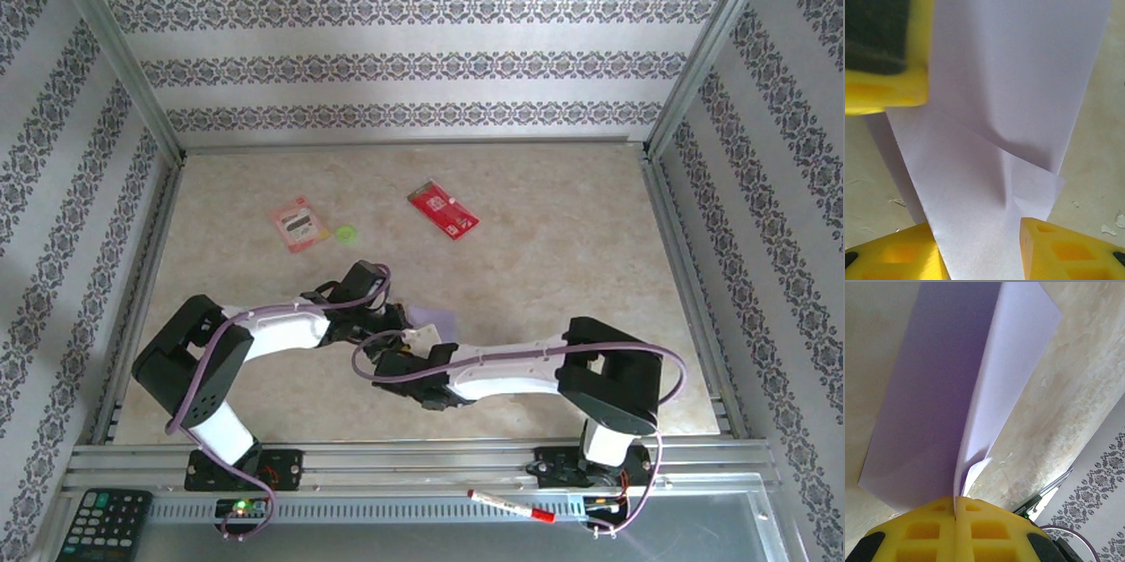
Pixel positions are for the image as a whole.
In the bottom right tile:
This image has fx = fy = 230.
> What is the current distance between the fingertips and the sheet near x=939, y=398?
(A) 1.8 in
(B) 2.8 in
A
